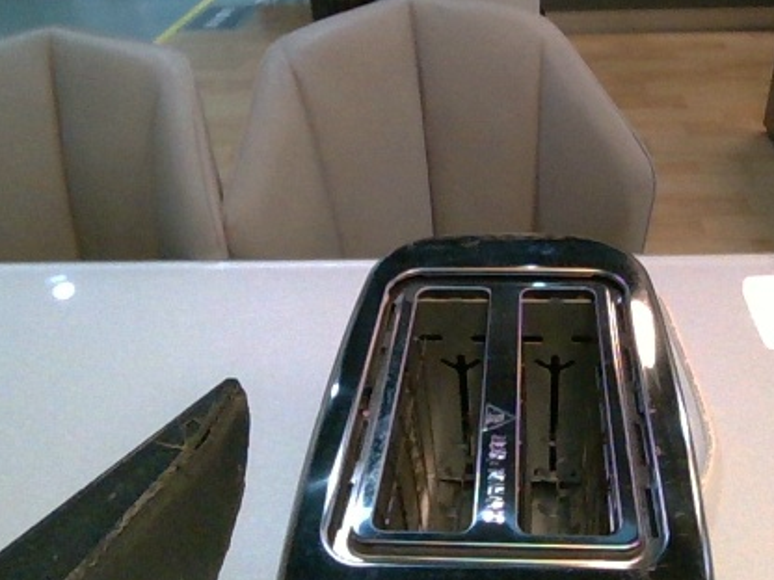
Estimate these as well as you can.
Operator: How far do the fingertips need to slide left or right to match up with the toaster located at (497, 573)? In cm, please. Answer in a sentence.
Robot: For the fingers to line up with the toaster, the hand should shift 0.6 cm to the left.
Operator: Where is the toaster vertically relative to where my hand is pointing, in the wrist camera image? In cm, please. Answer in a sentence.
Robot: The TCP, moving up or down in the tool frame to center on the toaster, needs to go 14.4 cm down.
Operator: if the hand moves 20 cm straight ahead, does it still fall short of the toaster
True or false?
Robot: false
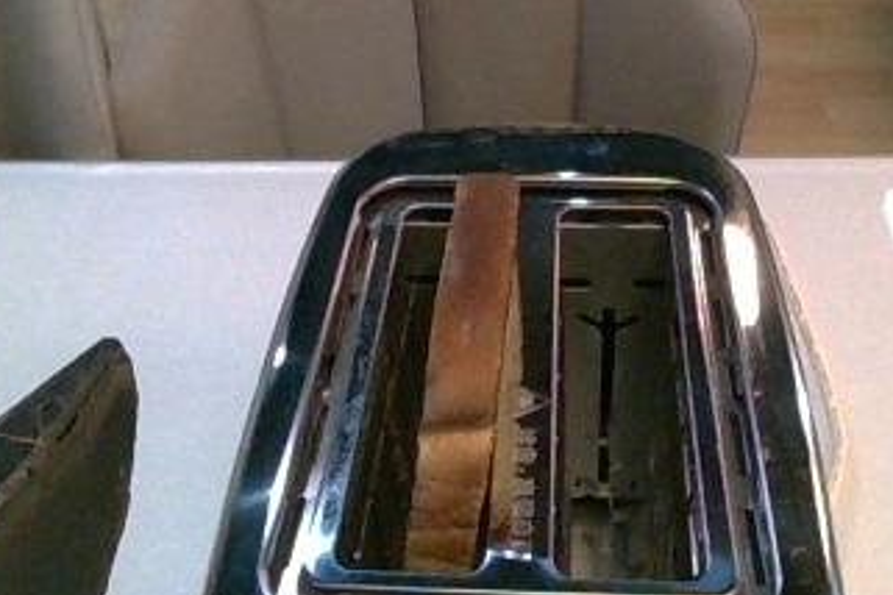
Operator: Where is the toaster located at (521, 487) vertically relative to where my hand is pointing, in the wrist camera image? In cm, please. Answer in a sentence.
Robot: The TCP, moving up or down in the tool frame to center on the toaster located at (521, 487), needs to go 14.2 cm down.
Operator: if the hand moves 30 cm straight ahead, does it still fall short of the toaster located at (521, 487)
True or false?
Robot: false
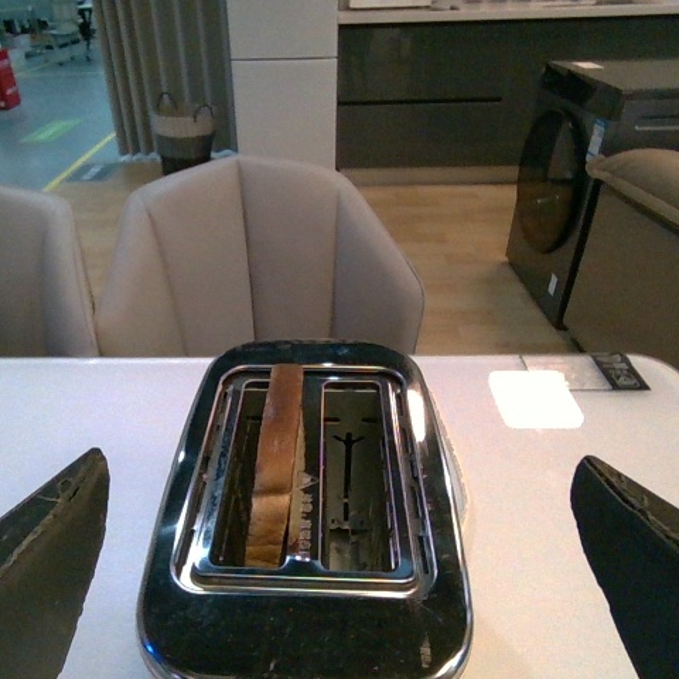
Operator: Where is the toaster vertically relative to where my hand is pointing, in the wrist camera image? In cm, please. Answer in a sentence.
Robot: The TCP, moving up or down in the tool frame to center on the toaster, needs to go 14.2 cm down.
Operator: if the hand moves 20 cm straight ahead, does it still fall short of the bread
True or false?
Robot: false
